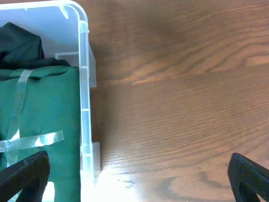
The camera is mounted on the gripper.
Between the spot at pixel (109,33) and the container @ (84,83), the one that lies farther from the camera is the spot at pixel (109,33).
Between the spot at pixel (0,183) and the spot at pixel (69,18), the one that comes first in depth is the spot at pixel (0,183).
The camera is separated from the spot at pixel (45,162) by 96 mm.
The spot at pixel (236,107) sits 341 mm from the camera.
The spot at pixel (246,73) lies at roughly 348 mm from the camera.
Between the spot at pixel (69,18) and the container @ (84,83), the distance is 106 mm.
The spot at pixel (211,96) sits 344 mm from the camera.
